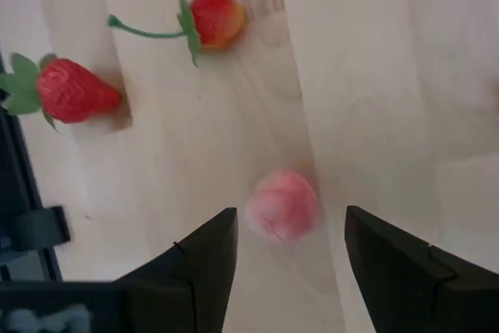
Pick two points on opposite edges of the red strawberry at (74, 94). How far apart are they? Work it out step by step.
Physical size ≈ 2.9 cm
Opposite edges: (58, 118), (90, 72)
Size in the image = √((90 − 58)² + (118 − 72)²) = 56 px
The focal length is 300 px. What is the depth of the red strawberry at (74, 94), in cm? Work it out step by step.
Distance = focal length × physical size / size in the image = 300 × 2.9 / 56 = 15.5 cm
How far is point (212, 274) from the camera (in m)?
0.071
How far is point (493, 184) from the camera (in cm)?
11.4
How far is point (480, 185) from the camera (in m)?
0.115
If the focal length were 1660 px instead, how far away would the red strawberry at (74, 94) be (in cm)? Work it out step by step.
Distance = focal length × physical size / size in the image = 1660 × 2.9 / 56 = 86.0 cm
